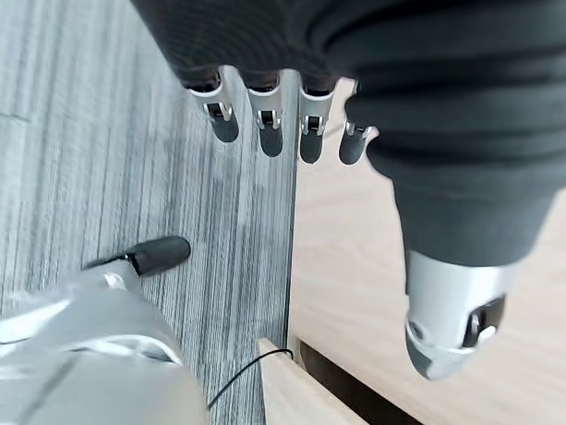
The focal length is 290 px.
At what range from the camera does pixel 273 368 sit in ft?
1.96

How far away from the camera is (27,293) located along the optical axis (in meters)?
0.51

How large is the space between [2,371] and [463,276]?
228mm

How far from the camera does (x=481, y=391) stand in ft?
0.91

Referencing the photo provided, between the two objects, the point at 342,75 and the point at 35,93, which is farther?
the point at 35,93

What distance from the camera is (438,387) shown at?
317 mm

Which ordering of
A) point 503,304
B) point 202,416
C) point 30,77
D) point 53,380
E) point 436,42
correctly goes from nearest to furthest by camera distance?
point 436,42 < point 503,304 < point 53,380 < point 202,416 < point 30,77

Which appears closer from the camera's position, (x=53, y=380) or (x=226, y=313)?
(x=53, y=380)

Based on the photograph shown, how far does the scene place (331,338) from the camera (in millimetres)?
520

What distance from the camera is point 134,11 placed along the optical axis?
0.62m

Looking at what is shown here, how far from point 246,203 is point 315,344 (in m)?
0.35

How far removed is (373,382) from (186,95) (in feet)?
2.12

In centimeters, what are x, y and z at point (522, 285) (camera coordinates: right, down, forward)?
(21.5, 6.6, 25.3)

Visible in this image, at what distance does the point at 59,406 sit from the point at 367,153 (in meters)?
0.18

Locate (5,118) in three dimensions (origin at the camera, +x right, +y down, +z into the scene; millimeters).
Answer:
(-468, -157, 515)

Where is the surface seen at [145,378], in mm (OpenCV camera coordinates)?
(-83, 100, 172)

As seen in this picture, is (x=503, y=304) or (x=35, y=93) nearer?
(x=503, y=304)

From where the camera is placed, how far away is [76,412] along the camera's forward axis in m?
0.13

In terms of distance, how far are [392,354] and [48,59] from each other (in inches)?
29.53

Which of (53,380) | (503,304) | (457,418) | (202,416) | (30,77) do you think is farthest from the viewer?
(30,77)

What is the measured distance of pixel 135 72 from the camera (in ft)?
2.00

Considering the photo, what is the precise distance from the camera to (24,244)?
1.671ft

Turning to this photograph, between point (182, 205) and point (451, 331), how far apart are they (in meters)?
0.62
